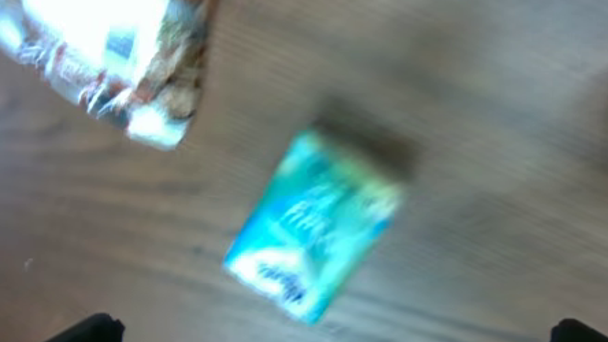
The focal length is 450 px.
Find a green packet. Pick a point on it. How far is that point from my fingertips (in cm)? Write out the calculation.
Where the fingertips would meet: at (345, 339), depth: about 9.5 cm
Green packet: at (318, 220), depth: about 18.3 cm
Forward = object depth - fingertip depth = 18.3 - 9.5 = 8.8 cm
Right of the fingertips: about -1.1 cm
Down from the fingertips: about -1.7 cm
Straight-line distance = sqrt(forward^2 + right^2 + down^2) = sqrt(8.8^2 + (-1.1)^2 + (-1.7)^2) = 9.0 cm
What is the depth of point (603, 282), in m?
0.19
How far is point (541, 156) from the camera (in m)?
0.18
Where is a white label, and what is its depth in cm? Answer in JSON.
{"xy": [99, 6], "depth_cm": 17.1}
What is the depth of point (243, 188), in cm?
21.8
